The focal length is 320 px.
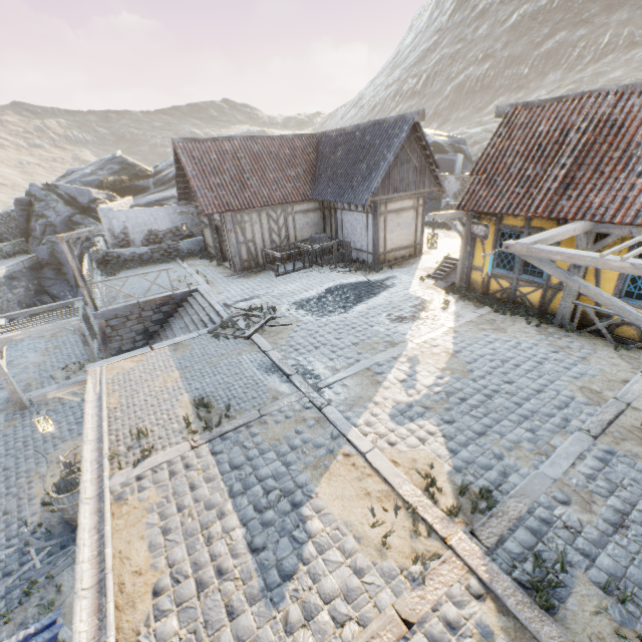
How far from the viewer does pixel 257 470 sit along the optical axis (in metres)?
5.54

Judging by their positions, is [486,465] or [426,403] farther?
[426,403]

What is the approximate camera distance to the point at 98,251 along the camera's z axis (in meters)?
12.7

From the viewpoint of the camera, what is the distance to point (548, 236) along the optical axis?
6711mm

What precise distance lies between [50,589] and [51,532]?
156 centimetres

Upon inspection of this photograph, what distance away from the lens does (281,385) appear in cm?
766

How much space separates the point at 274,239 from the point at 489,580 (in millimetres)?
14873

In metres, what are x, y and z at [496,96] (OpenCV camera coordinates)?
(40.80, -52.25, 74.81)

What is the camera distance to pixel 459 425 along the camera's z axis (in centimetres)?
612

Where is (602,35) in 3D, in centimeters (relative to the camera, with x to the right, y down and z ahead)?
(5714, -5796, 6519)

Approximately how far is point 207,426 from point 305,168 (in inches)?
582

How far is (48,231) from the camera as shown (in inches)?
910

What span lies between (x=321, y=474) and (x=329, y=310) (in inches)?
257

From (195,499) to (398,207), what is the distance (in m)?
13.4

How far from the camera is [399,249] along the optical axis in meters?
15.3

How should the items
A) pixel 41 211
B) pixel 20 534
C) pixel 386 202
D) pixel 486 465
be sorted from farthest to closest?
pixel 41 211, pixel 386 202, pixel 20 534, pixel 486 465

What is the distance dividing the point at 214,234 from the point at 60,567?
13.7 m

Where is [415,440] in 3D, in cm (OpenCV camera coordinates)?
(173, 219, 588)

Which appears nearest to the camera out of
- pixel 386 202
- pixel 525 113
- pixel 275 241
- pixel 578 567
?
pixel 578 567

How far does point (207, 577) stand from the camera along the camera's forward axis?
13.6 feet

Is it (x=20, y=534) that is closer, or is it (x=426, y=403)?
(x=426, y=403)

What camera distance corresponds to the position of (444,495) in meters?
4.91

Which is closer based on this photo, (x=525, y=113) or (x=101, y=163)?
(x=525, y=113)
